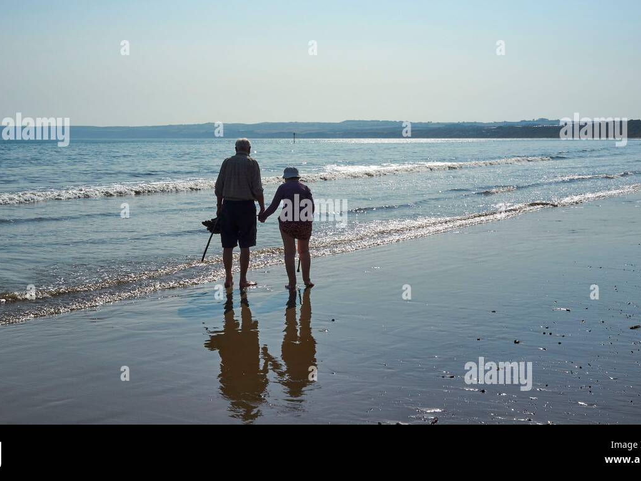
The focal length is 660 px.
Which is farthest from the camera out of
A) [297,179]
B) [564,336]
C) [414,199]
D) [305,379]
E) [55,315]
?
[414,199]

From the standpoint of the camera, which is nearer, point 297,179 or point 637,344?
point 637,344

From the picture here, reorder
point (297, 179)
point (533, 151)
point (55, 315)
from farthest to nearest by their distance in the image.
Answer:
point (533, 151) > point (297, 179) > point (55, 315)

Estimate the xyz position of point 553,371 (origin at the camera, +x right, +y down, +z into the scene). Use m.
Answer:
(1.81, 1.01, 5.19)

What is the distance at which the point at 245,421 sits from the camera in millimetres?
4292

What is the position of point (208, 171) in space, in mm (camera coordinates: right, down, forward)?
(-6096, -3738, 36188)

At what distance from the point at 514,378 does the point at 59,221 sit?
1300 cm

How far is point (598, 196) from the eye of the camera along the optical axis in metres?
21.6

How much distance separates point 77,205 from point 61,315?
13046 millimetres

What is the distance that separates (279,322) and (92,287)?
295 cm

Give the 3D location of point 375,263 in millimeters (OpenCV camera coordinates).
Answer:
(852, 362, 10252)

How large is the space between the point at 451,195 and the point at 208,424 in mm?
19628

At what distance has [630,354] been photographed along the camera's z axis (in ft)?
18.2

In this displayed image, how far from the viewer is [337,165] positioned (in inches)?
1764

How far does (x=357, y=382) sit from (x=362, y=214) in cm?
1252

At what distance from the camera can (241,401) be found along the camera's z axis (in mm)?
4659

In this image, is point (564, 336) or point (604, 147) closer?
point (564, 336)

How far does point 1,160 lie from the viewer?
44590 mm

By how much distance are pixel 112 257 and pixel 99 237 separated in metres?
2.42

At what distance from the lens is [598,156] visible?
54.8m

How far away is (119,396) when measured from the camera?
15.5ft

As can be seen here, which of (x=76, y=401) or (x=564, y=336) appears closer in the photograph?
(x=76, y=401)
